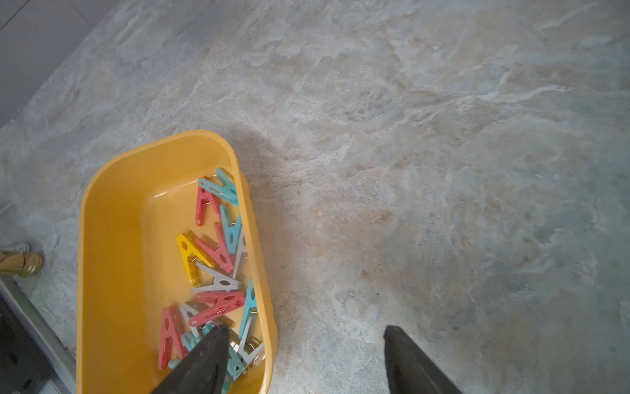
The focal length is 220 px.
Input: Robot, is the laid-out red clothespin located at (220, 255) under 270 millimeters from your finger tips?
A. Yes
B. No
Output: A. Yes
Input: whats the distance gripper tips -> the yellow clothespin located at (191, 252)
A. 131 millimeters
B. 199 millimeters
C. 86 millimeters
D. 302 millimeters
Output: B. 199 millimeters
